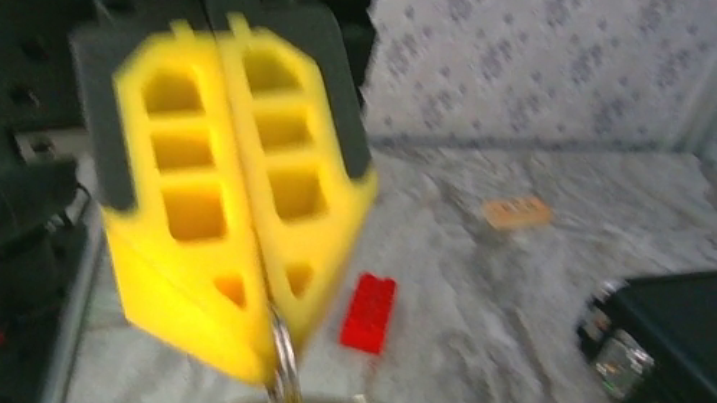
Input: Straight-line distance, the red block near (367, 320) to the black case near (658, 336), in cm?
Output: Somewhere around 18.1 cm.
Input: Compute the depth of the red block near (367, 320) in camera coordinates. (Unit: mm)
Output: Its depth is about 402 mm.
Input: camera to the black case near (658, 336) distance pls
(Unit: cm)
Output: Looks like 34.4 cm.
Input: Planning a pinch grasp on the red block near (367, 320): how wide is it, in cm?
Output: 3.0 cm wide.
